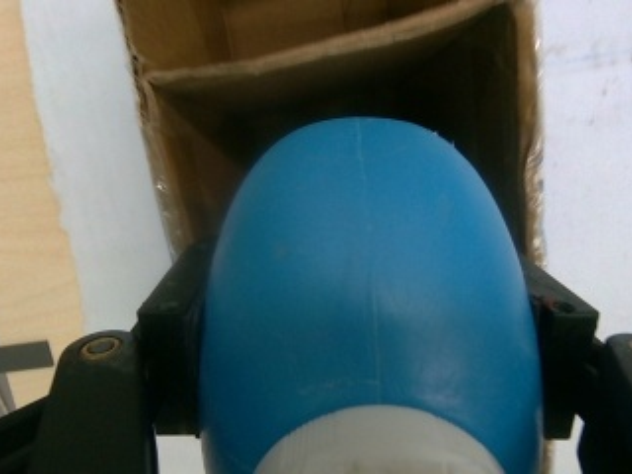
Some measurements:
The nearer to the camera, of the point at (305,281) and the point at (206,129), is the point at (305,281).
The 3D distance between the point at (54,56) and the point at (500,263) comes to 31.0 centimetres.
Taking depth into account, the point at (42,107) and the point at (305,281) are 29.5 centimetres apart.
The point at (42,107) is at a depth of 28.1 centimetres.
